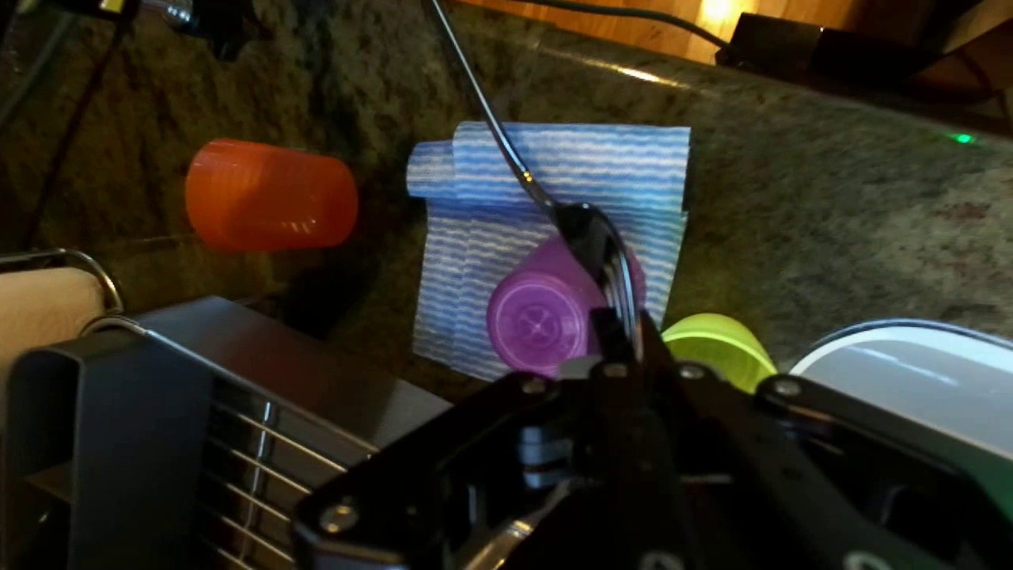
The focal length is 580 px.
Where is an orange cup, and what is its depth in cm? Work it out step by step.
Pixel: (269, 194)
Endpoints: (271, 146), (271, 252)
Size in pixels = 252 - 146 = 106 px
Physical size: about 6.8 cm
Distance from the camera = focal length * physical size / size in pixels = 580 * 6.8 / 106 = 37.2 cm
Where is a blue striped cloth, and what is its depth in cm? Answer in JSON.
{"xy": [475, 294], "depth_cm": 37.6}
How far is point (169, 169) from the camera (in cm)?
46.7
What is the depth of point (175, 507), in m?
0.42
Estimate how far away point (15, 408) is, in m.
0.33
